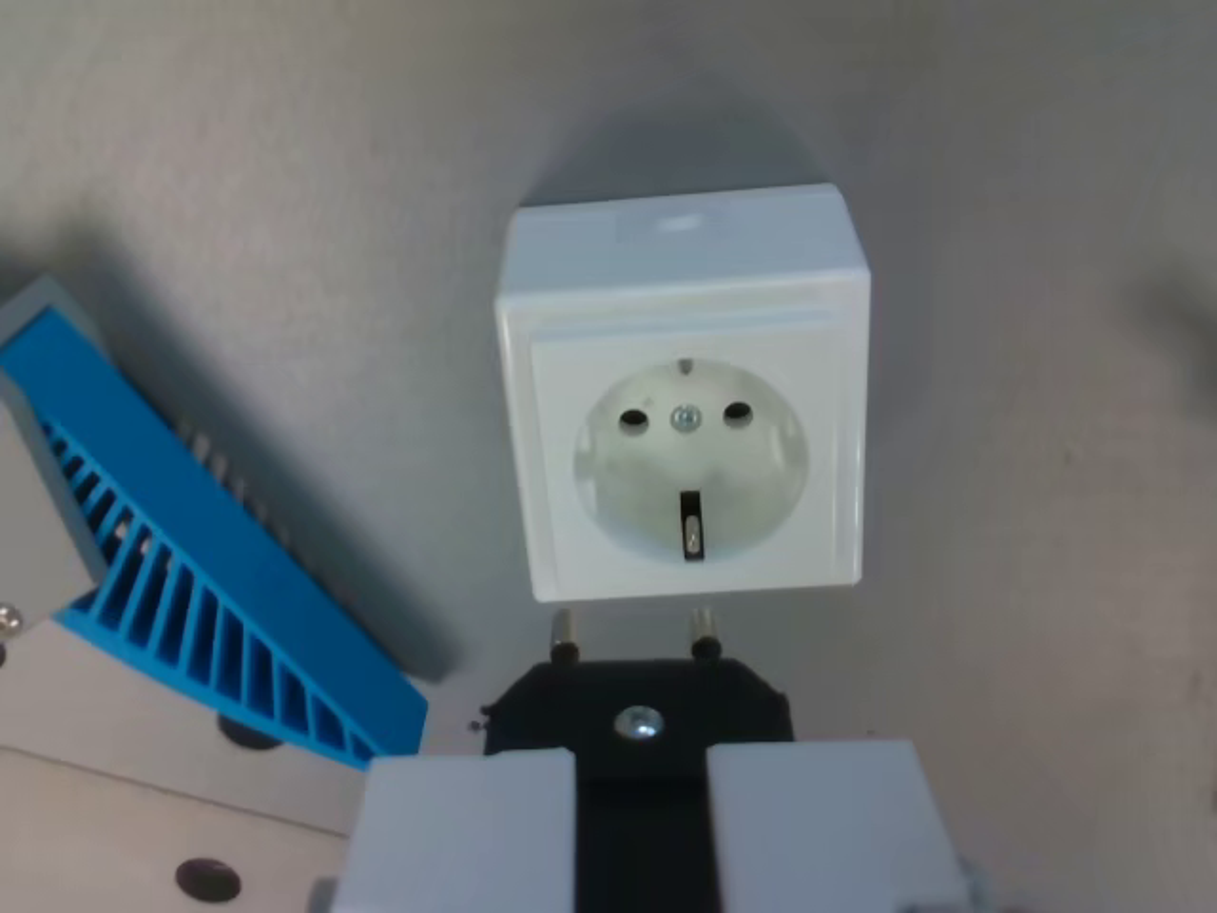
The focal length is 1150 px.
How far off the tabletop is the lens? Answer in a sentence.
The lens's height over the tabletop is 8.8 inches.
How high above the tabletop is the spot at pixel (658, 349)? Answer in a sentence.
Relative to the tabletop, the height of the spot at pixel (658, 349) is 2.0 inches.
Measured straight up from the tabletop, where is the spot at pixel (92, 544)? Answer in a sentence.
Relative to the tabletop, the height of the spot at pixel (92, 544) is 1.4 inches.
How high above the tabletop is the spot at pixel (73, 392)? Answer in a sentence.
The spot at pixel (73, 392) is 0.9 inches above the tabletop.
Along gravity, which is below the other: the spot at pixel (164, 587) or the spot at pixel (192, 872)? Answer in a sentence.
The one that's lower is the spot at pixel (192, 872).
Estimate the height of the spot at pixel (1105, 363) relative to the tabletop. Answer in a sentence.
Measured up from the tabletop, the spot at pixel (1105, 363) is at 0.0 inches.
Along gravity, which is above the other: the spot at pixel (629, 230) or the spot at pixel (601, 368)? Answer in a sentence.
Of the spot at pixel (629, 230) and the spot at pixel (601, 368), the spot at pixel (601, 368) is higher.
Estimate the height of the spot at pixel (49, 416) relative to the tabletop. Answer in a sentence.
The spot at pixel (49, 416) is 1.3 inches above the tabletop.
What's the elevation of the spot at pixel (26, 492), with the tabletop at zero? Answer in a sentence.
Relative to the tabletop, the height of the spot at pixel (26, 492) is 1.6 inches.
